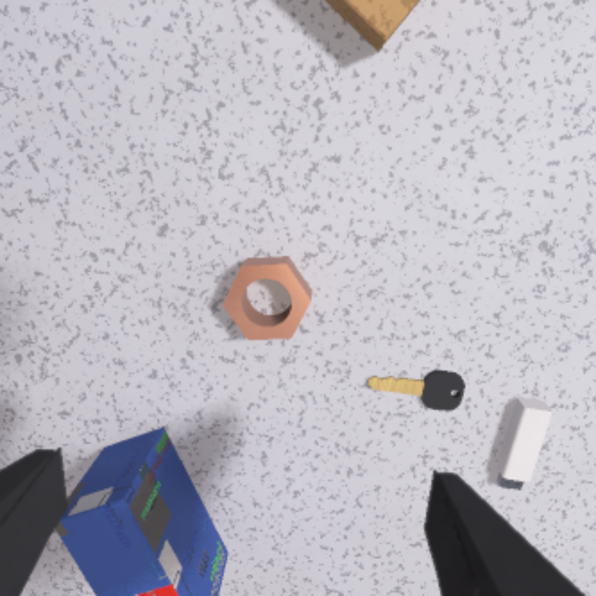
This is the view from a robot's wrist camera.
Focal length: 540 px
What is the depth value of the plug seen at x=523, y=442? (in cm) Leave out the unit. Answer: 24.2
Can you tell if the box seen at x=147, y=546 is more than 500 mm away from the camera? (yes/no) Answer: No.
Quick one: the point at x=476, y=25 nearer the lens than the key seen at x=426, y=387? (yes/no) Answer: Yes.
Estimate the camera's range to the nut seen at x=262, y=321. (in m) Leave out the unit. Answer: 0.233
